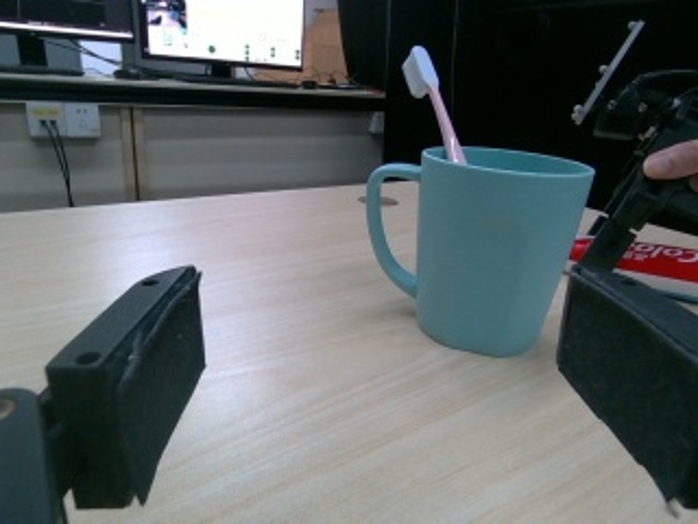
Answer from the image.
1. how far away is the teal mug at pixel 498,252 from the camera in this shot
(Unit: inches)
The depth is 9.1 inches.
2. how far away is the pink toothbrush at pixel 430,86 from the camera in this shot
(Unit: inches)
The depth is 11.3 inches.
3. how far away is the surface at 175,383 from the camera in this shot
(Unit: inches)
The depth is 3.3 inches.
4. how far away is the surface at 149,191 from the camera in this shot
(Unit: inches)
The depth is 56.1 inches.
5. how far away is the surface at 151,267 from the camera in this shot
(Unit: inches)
The depth is 13.2 inches.
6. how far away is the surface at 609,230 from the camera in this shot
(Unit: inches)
The depth is 14.0 inches.
